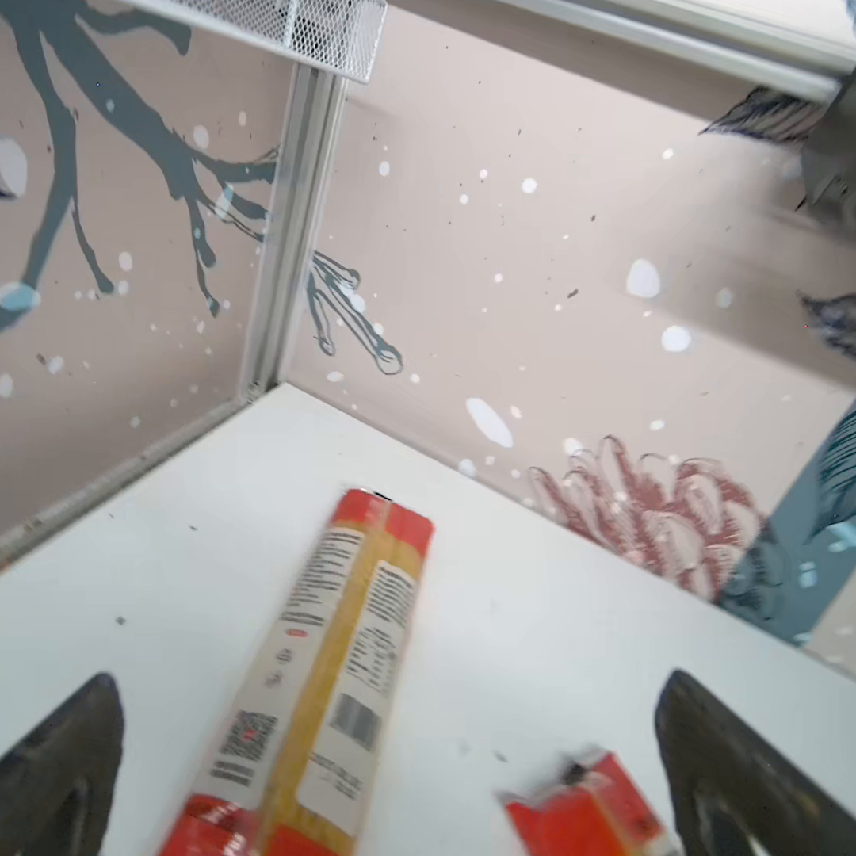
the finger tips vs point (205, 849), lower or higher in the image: higher
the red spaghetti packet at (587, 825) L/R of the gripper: right
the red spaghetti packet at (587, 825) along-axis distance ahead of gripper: 10.0 cm
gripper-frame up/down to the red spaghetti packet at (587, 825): 24.4 cm down
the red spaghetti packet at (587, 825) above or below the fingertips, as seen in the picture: below
